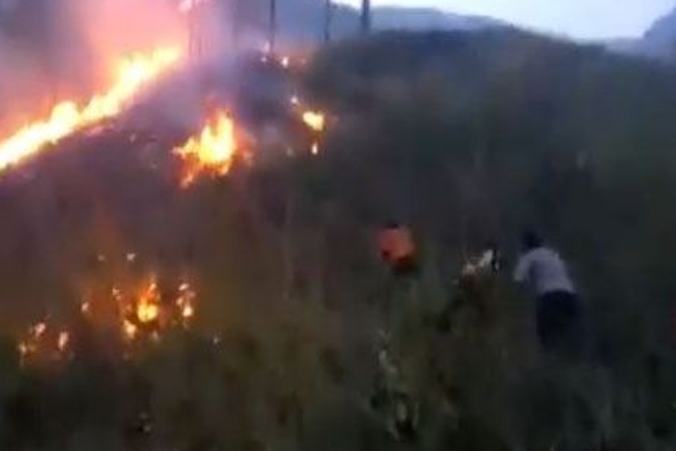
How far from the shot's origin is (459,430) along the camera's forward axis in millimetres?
10681

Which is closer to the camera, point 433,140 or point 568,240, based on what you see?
point 568,240

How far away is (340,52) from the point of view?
42230 mm

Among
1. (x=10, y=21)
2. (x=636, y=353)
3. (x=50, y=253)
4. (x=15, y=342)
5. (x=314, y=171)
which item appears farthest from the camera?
(x=10, y=21)

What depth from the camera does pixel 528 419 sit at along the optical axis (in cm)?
1187

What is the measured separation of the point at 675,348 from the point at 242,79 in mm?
22690

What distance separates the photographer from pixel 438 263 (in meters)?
17.5

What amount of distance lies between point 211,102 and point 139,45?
92.1ft

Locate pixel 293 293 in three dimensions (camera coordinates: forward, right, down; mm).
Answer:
(15497, -493, 762)

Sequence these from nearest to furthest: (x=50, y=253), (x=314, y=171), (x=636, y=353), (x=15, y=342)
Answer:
(x=15, y=342) → (x=636, y=353) → (x=50, y=253) → (x=314, y=171)

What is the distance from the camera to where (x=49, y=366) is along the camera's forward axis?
12.0 m

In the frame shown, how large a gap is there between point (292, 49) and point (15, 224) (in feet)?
98.3

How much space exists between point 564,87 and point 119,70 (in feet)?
92.0

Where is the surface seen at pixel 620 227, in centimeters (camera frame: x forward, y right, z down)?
(1944, 393, 3)

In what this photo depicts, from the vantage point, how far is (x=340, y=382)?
11541 mm

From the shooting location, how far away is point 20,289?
49.1 ft

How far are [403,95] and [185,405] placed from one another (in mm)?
21108

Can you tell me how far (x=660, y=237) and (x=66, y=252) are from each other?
781 centimetres

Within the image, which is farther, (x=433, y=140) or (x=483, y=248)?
(x=433, y=140)

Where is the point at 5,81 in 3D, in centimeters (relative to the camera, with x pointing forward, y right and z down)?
(5673, -1359, -589)

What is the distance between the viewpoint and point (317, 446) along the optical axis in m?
10.5

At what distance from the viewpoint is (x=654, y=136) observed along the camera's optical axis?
24932 mm
